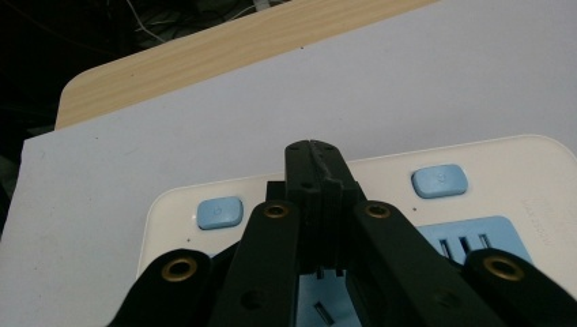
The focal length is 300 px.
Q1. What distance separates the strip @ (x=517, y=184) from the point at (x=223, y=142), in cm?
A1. 13.9 centimeters

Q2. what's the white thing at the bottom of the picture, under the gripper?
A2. a power strip

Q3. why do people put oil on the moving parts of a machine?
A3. it cuts down friction so the parts move smoothly and wear out more slowly.

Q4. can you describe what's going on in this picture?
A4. a black gripper with its jaws closed is reaching over a white power strip with blue buttons and a blue socket panel. it's sitting on a pale surface with a light wood edge behind it. the far corner is dark, with some cables showing.

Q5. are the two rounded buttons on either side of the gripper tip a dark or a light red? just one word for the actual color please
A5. blue

